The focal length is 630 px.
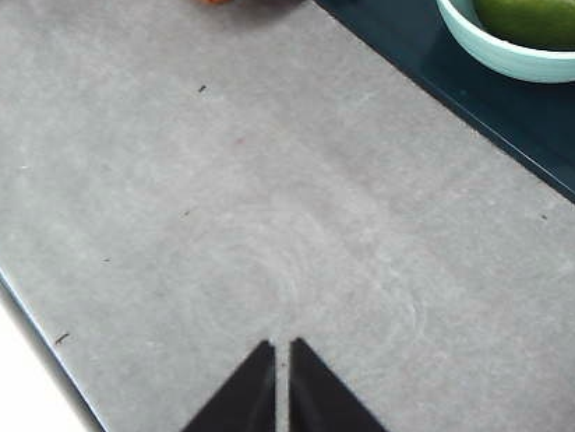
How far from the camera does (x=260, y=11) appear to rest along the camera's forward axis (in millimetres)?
377

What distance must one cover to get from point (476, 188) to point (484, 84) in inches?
2.25

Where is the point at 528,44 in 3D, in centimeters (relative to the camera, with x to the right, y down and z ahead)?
(11.6, -8.3, 30.6)

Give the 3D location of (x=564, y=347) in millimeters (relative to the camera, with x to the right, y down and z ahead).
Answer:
(123, 58, 282)

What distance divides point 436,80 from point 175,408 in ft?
0.703

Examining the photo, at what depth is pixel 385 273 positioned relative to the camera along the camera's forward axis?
308mm

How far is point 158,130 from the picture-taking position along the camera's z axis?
36.1 cm

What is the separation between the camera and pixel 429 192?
318mm

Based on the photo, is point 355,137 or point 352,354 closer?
point 352,354

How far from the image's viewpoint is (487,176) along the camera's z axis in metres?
0.316

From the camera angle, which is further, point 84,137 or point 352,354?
point 84,137

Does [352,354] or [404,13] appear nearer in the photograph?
[352,354]

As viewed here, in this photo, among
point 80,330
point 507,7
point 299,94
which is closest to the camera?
point 507,7

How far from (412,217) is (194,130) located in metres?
0.132

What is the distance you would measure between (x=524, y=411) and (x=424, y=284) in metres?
0.069

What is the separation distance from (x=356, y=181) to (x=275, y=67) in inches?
3.39

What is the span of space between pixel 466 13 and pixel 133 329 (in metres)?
0.232

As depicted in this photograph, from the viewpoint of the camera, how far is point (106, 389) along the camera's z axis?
1.032 ft

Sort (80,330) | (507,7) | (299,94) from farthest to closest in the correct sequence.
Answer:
1. (299,94)
2. (80,330)
3. (507,7)

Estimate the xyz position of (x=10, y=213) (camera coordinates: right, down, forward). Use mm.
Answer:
(-159, -2, 361)

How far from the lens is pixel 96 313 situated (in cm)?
32.9

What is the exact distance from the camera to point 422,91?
1.112ft

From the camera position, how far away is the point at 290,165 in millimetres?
337
